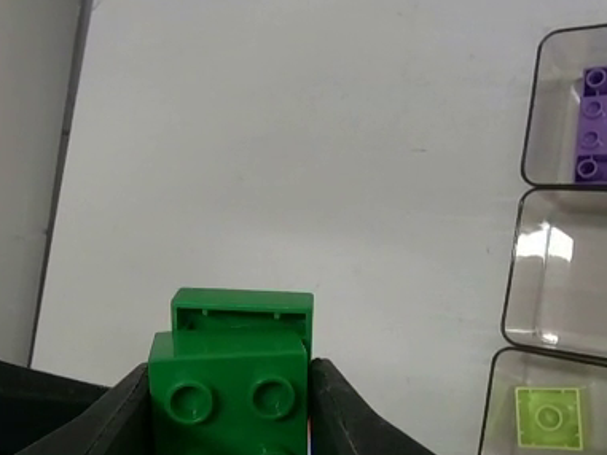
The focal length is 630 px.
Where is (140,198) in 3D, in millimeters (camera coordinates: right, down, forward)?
(-149, -27, 574)

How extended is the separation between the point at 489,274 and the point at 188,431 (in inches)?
11.43

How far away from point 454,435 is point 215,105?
324mm

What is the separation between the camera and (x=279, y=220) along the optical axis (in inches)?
18.81

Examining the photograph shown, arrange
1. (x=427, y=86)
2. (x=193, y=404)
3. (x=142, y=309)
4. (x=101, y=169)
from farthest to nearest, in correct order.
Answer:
(x=101, y=169) > (x=142, y=309) > (x=427, y=86) > (x=193, y=404)

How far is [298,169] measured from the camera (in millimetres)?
476

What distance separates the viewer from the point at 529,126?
0.384 metres

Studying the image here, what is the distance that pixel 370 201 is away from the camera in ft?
1.431

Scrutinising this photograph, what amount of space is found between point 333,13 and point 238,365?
15.86 inches

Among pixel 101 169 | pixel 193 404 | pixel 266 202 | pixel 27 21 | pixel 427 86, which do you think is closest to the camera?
pixel 193 404

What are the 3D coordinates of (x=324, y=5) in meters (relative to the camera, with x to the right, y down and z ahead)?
(0.014, -0.164, 0.489)

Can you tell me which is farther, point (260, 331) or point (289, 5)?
point (289, 5)

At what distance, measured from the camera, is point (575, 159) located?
0.348 meters

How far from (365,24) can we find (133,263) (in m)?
0.284

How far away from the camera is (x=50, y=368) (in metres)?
0.615

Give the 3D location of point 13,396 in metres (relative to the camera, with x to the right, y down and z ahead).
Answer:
(-0.077, 0.045, 0.159)

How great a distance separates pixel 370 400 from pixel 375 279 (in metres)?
0.080

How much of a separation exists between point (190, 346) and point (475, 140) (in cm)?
31.1

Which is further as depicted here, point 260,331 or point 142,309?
point 142,309

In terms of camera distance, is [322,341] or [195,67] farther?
[195,67]

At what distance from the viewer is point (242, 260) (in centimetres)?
49.2

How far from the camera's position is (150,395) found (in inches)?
4.72

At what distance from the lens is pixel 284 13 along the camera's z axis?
0.509 m
